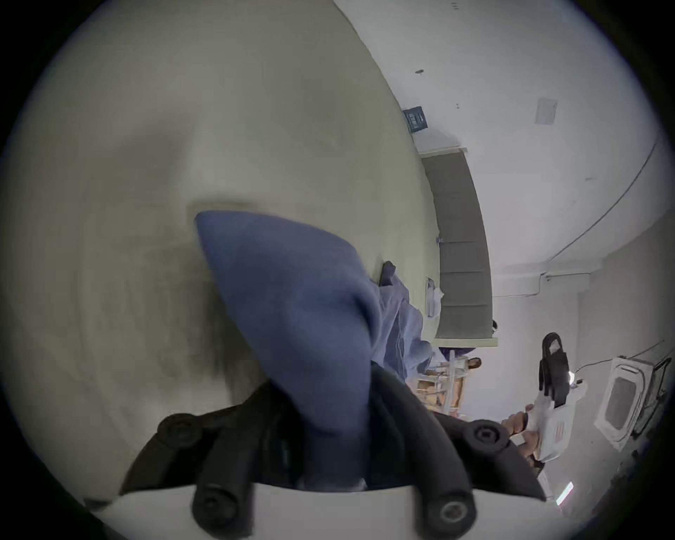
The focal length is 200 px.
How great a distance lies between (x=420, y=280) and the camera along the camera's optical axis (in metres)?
0.595

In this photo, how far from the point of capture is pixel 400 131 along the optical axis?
1.950 feet

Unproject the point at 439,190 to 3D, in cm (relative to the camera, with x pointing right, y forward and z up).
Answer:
(59.5, 100.7, 46.8)

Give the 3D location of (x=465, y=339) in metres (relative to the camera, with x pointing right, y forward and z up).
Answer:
(0.622, 0.804, -0.331)

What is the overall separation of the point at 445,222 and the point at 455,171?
0.376m

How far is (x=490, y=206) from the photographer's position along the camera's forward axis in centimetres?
159.3

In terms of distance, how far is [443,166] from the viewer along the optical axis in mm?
1027

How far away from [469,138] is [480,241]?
731 mm

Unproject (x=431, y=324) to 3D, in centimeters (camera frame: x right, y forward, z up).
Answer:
(41.4, 79.7, -23.6)

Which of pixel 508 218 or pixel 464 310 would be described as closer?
pixel 464 310

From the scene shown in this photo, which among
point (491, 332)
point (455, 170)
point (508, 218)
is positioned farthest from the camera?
point (508, 218)

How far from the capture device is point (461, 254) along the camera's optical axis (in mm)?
888

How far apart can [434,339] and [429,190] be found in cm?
79.3

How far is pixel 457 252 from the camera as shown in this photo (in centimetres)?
89.8

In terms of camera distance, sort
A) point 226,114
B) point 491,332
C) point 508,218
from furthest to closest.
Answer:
point 508,218 > point 491,332 > point 226,114

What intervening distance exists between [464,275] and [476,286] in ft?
0.272

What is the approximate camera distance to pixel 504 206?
1513 mm

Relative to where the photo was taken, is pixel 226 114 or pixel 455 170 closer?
pixel 226 114

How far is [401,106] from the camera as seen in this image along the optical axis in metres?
0.823

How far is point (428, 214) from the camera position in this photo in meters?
0.825

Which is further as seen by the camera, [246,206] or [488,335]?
[488,335]

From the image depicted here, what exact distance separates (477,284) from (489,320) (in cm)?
18.9

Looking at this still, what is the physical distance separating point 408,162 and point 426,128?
0.687m
